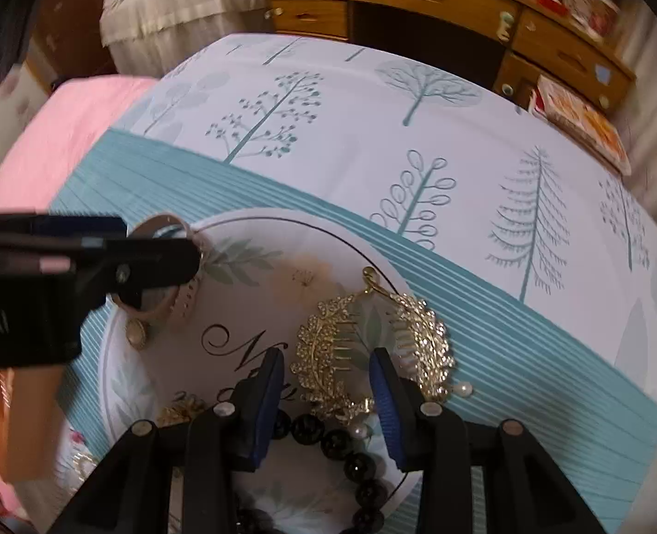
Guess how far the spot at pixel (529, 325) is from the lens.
Roughly 13 cm from the viewpoint.

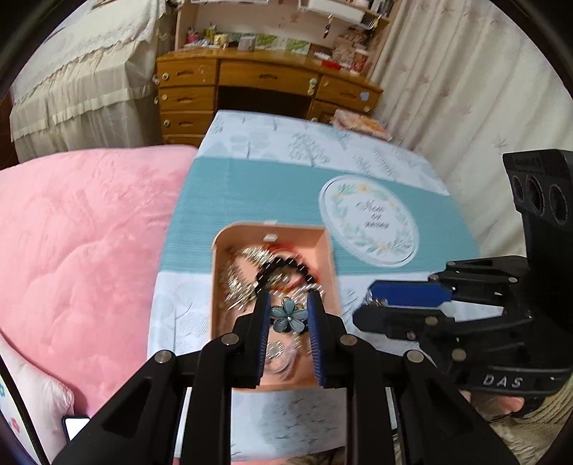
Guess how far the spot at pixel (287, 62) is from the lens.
Roughly 79 cm from the viewpoint.

